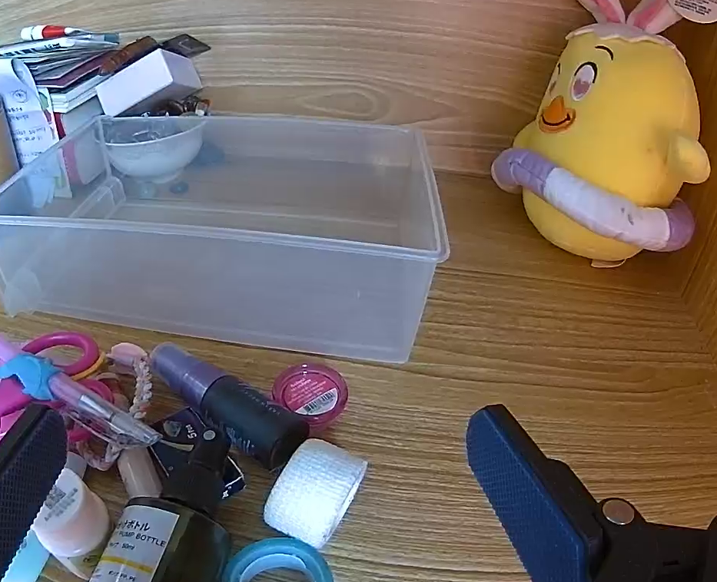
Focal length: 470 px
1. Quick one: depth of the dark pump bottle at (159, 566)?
It's about 117 millimetres away.
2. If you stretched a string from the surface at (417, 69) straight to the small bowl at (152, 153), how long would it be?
It's about 239 millimetres.
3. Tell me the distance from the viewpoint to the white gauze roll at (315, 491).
I'd say 152 millimetres.
